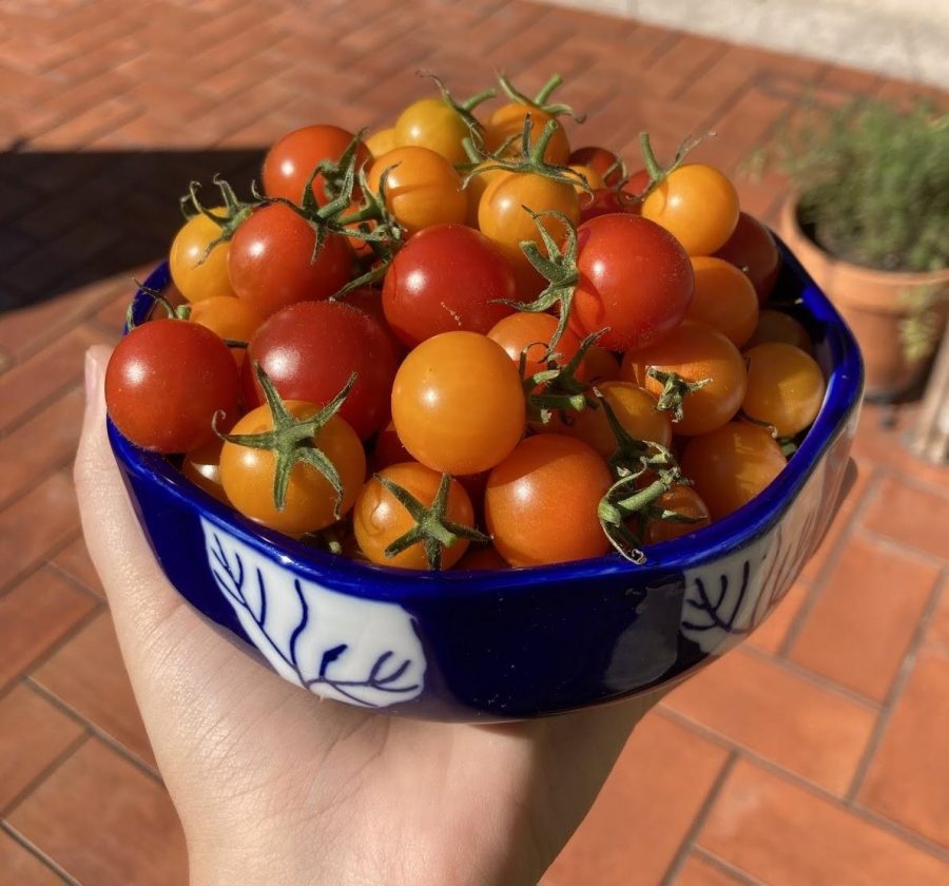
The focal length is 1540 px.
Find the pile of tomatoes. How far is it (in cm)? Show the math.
Pixel: (469, 345)
Edges: (127, 334), (807, 350)
Apparent size = √((807 − 127)² + (350 − 334)²) = 680 px
Physical size ≈ 13.8 cm
Distance from the camera = focal length × physical size / apparent size = 1540 × 13.8 / 680 = 31.3 cm
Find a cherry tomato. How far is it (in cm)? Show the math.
Pixel: (325, 361)
Edges: (253, 336), (391, 383)
Apparent size = √((391 − 253)² + (383 − 336)²) = 146 px
Physical size ≈ 2.9 cm
Distance from the camera = focal length × physical size / apparent size = 1540 × 2.9 / 146 = 30.6 cm
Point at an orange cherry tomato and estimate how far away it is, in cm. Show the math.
Pixel: (303, 476)
Edges: (220, 478), (365, 470)
Apparent size = √((365 − 220)² + (478 − 470)²) = 145 px
Physical size ≈ 2.8 cm
Distance from the camera = focal length × physical size / apparent size = 1540 × 2.8 / 145 = 29.7 cm
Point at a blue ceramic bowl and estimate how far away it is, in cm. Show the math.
Pixel: (504, 611)
Edges: (193, 605), (820, 537)
Apparent size = √((820 − 193)² + (605 − 537)²) = 631 px
Physical size ≈ 12.2 cm
Distance from the camera = focal length × physical size / apparent size = 1540 × 12.2 / 631 = 29.8 cm
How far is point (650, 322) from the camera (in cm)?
30.8
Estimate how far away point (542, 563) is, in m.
0.291
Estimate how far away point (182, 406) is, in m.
0.302
